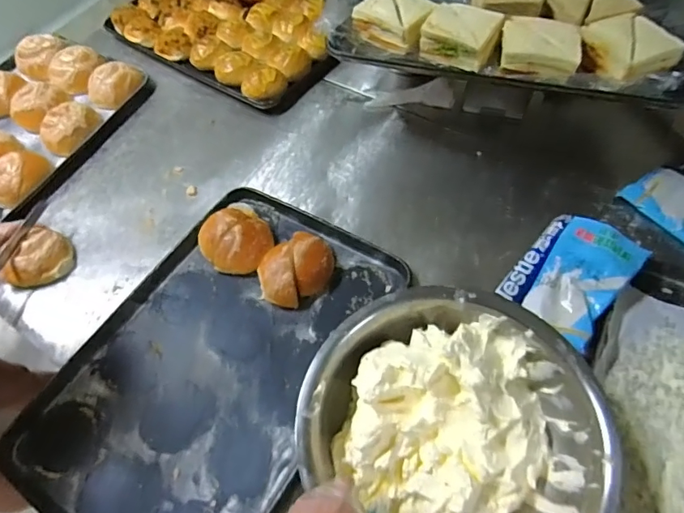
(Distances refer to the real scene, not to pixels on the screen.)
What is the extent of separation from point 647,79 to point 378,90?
1.644 feet

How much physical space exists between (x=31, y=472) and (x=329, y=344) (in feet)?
1.595

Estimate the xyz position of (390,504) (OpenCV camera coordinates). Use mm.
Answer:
(62, 325, 607)

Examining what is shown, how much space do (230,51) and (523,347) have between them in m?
0.908

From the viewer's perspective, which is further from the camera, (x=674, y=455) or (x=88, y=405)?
(x=88, y=405)

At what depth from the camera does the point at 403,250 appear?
838mm

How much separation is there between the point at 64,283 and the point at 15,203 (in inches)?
8.99

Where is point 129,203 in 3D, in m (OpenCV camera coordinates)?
(-0.446, -0.109, 0.954)

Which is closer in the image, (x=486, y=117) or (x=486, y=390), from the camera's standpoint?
(x=486, y=390)

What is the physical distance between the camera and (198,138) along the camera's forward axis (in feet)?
3.407

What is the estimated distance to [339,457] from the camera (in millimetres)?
627

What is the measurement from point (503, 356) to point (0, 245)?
877 mm

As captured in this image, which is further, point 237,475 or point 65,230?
point 65,230

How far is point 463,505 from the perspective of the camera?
558 millimetres

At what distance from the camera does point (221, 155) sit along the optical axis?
100.4cm

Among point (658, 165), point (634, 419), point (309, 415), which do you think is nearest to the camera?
point (309, 415)

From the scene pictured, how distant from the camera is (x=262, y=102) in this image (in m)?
1.025

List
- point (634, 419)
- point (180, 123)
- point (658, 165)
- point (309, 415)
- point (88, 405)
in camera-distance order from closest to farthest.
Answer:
point (309, 415) < point (634, 419) < point (88, 405) < point (658, 165) < point (180, 123)

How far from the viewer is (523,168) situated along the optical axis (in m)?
0.894

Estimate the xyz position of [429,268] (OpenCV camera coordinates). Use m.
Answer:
(0.151, 0.022, 0.810)

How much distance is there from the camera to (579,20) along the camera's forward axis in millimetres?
819

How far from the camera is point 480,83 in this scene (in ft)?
3.263

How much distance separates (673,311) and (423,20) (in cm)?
61.7
